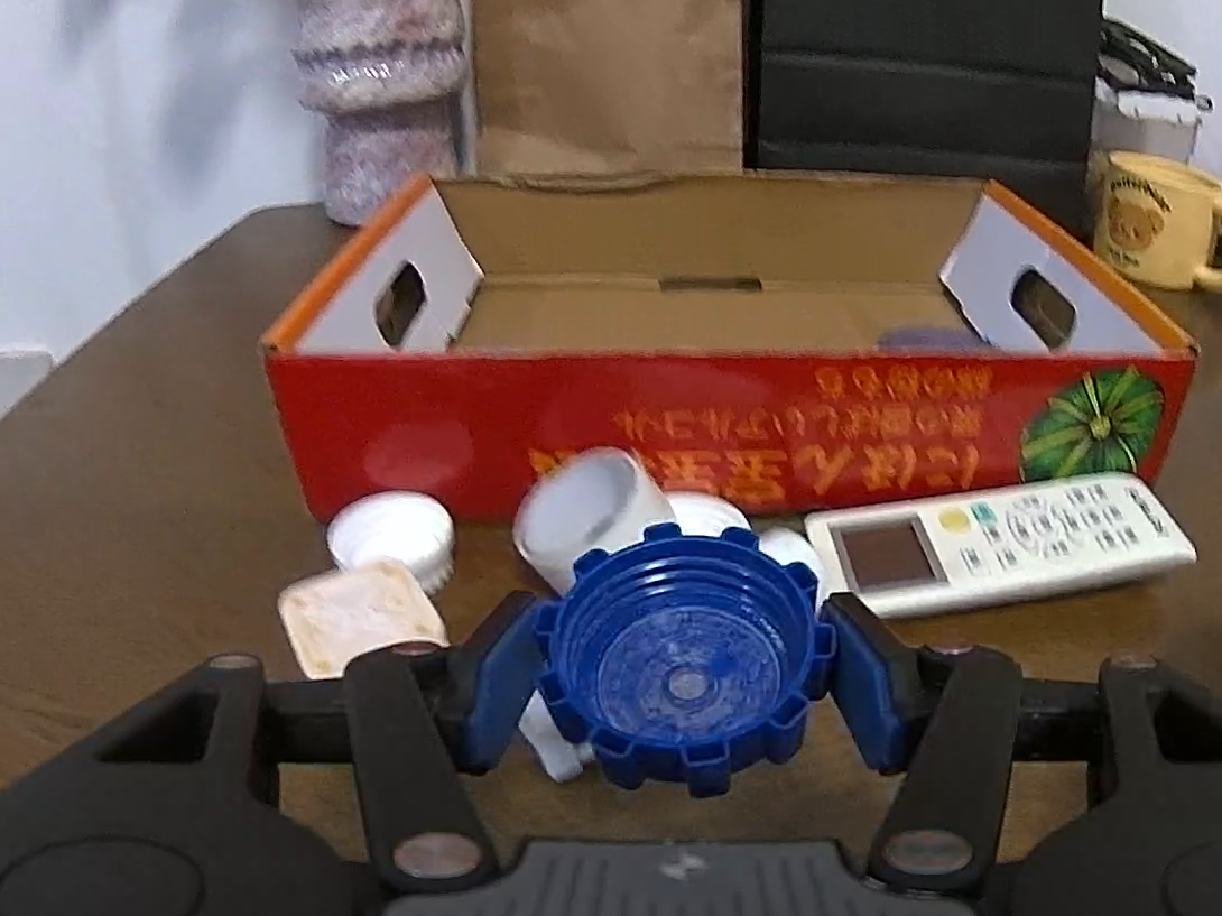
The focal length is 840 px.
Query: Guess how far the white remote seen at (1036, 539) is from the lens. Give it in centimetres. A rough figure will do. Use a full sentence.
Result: The z-distance from the camera to the white remote seen at (1036, 539) is 25 centimetres.
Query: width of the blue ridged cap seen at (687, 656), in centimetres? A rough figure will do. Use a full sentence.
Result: The blue ridged cap seen at (687, 656) has a width of 5 centimetres.
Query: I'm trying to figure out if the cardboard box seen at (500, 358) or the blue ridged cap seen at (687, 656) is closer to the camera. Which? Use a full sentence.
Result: Depth-wise, of the cardboard box seen at (500, 358) and the blue ridged cap seen at (687, 656), the nearer is the blue ridged cap.
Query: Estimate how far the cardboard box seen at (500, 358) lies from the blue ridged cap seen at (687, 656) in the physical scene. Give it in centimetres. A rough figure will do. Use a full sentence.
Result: The segment joining the blue ridged cap seen at (687, 656) and the cardboard box seen at (500, 358) has a length of 13 centimetres.
